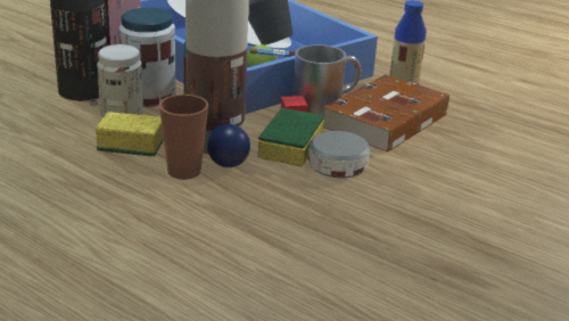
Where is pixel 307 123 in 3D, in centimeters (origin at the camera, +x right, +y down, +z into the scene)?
(3.4, -5.5, 125.6)

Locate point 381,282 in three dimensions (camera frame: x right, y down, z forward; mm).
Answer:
(112, 141, 982)

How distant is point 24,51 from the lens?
1.55 meters

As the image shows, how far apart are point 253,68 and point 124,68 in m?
0.20

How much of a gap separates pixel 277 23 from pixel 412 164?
380 millimetres

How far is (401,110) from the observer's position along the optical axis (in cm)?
131.0

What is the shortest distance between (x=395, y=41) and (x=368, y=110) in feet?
0.59

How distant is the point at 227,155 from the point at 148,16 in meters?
0.30

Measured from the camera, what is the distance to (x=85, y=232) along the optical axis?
1.03 metres

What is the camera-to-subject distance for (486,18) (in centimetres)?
180.7

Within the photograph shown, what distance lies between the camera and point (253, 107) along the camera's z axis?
1.36 m

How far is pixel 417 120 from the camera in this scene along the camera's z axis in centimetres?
130.6

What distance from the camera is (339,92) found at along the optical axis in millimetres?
1355

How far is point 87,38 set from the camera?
52.08 inches

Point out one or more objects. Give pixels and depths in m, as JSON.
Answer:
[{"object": "can", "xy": [338, 154], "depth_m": 1.177}, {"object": "ball", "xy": [228, 146], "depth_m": 1.160}, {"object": "cup", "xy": [183, 133], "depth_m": 1.120}, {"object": "sponge", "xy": [130, 134], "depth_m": 1.202}]
